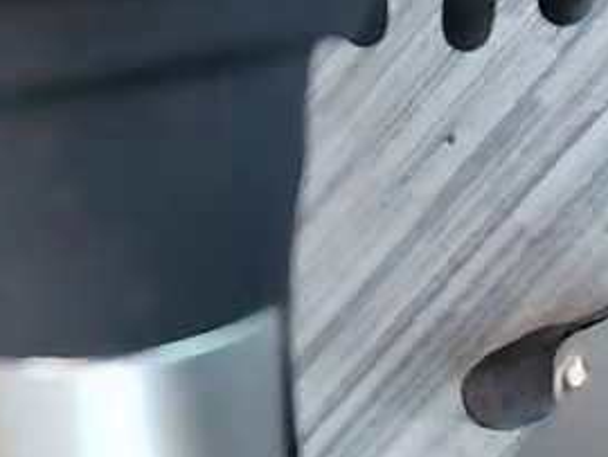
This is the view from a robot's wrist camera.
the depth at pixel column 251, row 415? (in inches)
3.1 inches.

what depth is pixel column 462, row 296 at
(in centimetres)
57.6 centimetres.

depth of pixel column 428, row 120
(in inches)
24.2 inches.

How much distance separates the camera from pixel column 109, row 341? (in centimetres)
7.4 centimetres.

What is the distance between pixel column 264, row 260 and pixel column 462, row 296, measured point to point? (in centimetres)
52.2 centimetres.

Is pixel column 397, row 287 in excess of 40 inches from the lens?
No.

